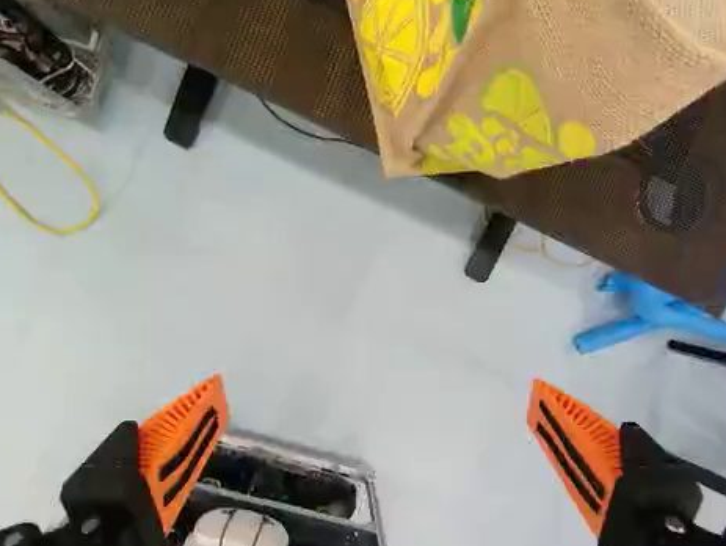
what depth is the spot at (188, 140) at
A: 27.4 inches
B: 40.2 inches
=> B
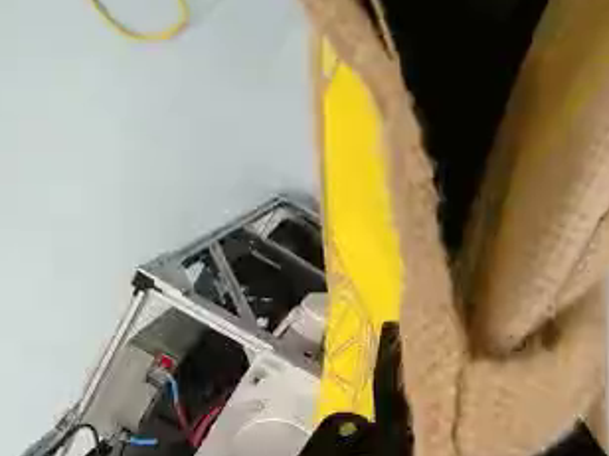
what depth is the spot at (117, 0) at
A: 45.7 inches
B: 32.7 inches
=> A
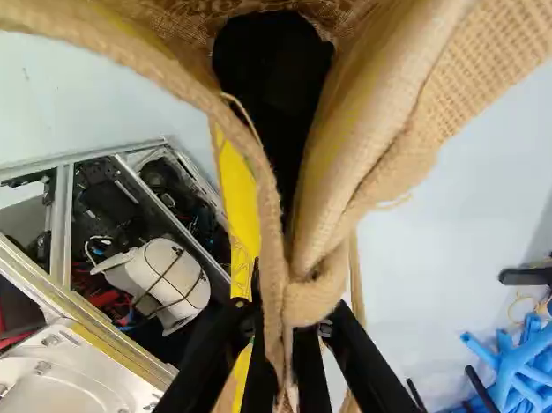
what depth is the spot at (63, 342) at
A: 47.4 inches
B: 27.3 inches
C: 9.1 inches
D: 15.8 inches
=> C
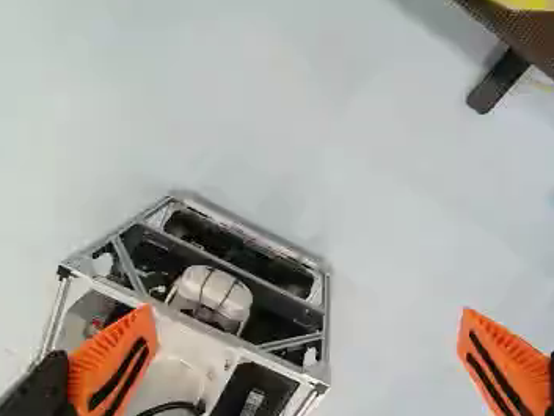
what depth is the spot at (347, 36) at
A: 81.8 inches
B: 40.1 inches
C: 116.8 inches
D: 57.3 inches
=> B
